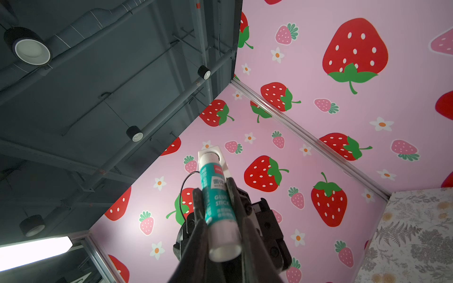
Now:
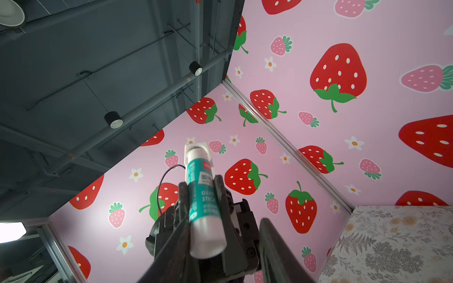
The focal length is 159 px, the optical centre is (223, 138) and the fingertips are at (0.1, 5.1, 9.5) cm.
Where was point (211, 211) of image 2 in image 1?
[226, 214]
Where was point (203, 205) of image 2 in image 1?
[217, 210]
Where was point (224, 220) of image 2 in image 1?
[239, 222]
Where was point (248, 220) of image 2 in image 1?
[268, 219]
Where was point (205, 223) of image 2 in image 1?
[220, 228]
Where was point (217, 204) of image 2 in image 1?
[231, 207]
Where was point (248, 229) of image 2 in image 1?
[269, 228]
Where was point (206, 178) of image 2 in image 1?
[218, 182]
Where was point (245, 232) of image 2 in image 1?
[267, 231]
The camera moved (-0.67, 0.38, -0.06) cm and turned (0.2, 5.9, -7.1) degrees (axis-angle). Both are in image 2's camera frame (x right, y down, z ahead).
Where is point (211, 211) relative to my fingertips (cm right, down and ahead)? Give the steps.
Same point in image 1: (226, 214)
Lens distortion: small
Without the rotation = (226, 214) rotated by (-0.2, -5.9, 7.1) degrees = (200, 214)
Shift in x = 200 - 211 = -11 px
Pixels from centre = 200 - 223 = -23 px
Depth = (focal length * move right - pixels from centre * move ahead) / shift = (159 * (-0.67) - (-23) * (-0.06)) / (-11) = (-106.53 - 1.38) / (-11) = -107.91 / (-11) = 9.8 cm
Right of the camera: about -0.7 cm
Down from the camera: about 4.2 cm
From the fingertips = (right, down, depth) - fingertips = (-0.7, 4.2, 9.8) - (0.1, 5.1, 9.5) = (-0.8, -0.9, 0.3) cm
Between the fingers? maybe
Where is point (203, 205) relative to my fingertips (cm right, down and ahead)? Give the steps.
Same point in image 1: (217, 210)
Lens distortion: small
Without the rotation = (217, 210) rotated by (-0.2, -5.9, 7.1) degrees = (191, 209)
Shift in x = 191 - 203 = -12 px
Pixels from centre = 191 - 223 = -32 px
Depth = (focal length * move right - pixels from centre * move ahead) / shift = (159 * (-0.67) - (-32) * (-0.06)) / (-12) = (-106.53 - 1.92) / (-12) = -108.45 / (-12) = 9.0 cm
Right of the camera: about -1.2 cm
Down from the camera: about 3.6 cm
From the fingertips = (right, down, depth) - fingertips = (-1.2, 3.6, 9.0) - (0.1, 5.1, 9.5) = (-1.3, -1.5, -0.5) cm
Between the fingers? maybe
